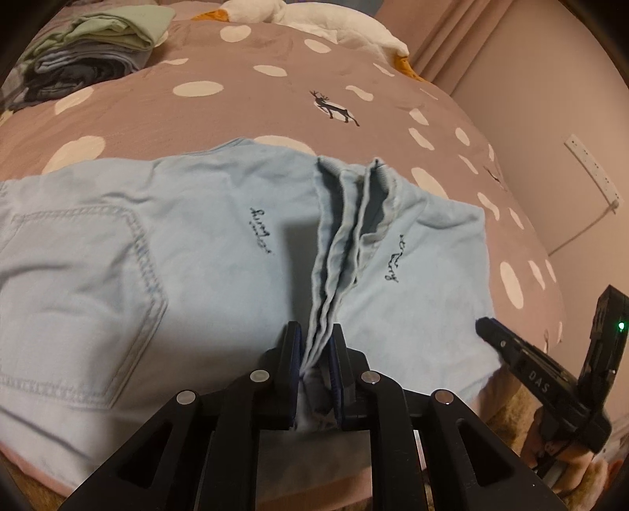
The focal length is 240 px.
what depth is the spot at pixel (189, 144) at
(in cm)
around 16.3 cm
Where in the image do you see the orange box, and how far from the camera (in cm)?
not in the image
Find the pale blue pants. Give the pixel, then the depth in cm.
(165, 251), 10.1 cm
